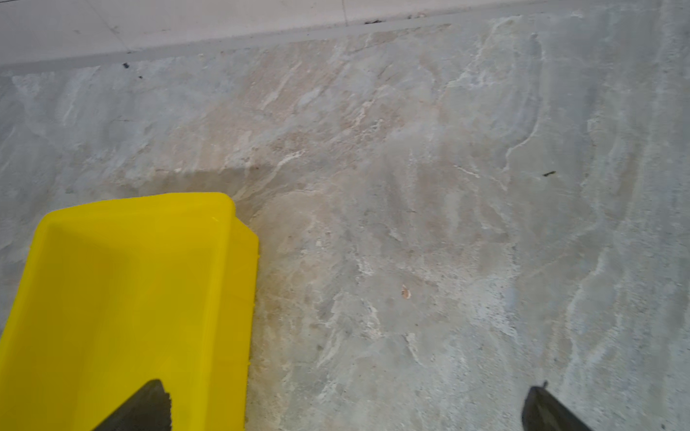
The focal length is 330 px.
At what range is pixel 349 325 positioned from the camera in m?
0.285

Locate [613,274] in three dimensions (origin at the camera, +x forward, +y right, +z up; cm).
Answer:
(25.4, 21.8, -4.5)

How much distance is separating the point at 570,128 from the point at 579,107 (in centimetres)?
2.7

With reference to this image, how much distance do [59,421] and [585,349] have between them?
435mm

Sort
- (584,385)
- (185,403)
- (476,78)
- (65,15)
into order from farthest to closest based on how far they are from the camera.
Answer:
(65,15) > (476,78) > (185,403) > (584,385)

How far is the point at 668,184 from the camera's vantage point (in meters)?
0.269

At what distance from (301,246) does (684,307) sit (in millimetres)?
315

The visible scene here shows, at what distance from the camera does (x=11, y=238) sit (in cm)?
40.2

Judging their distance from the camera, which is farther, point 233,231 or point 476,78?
point 476,78

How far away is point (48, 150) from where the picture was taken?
1.460 feet

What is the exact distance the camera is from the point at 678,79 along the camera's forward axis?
11.85 inches

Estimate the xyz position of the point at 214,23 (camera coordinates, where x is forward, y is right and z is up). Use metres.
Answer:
(0.437, -0.172, 0.238)

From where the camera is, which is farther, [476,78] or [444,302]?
[476,78]

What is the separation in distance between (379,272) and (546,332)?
0.141 meters

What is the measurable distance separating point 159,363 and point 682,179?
19.30 inches

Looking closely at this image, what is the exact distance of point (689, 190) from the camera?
10.40 inches

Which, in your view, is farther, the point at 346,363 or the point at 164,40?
the point at 164,40

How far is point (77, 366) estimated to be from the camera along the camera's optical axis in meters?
0.306

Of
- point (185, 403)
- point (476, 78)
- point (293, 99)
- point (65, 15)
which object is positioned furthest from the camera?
point (65, 15)

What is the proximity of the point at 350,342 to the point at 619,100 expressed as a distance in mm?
337

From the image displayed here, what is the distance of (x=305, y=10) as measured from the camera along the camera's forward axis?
1.359 feet

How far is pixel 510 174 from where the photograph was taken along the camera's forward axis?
30.2 centimetres

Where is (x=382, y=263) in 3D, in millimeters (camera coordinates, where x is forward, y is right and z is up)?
(298, 35, -42)
